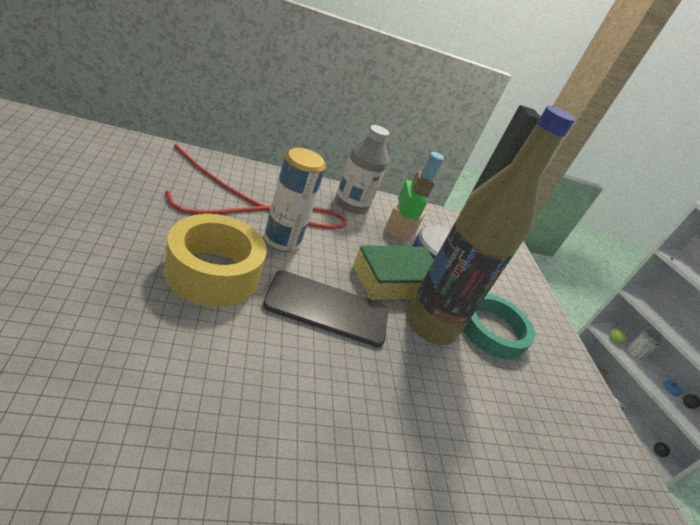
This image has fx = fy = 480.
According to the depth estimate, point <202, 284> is 51.8 cm from the camera.
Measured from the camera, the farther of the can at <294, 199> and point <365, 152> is point <365, 152>.
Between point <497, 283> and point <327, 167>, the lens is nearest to point <497, 283>.
